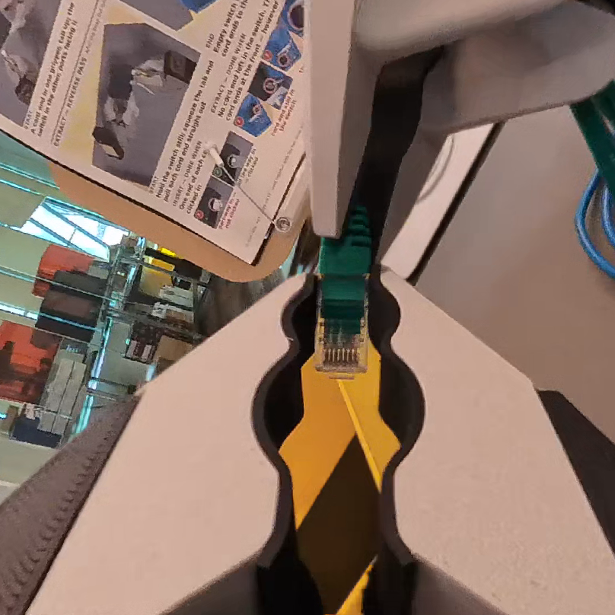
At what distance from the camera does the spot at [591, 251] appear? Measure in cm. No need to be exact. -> around 35 cm
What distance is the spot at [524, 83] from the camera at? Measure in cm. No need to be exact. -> around 15 cm
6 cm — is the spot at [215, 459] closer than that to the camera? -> no
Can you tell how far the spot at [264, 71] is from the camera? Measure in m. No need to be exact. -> around 0.51 m
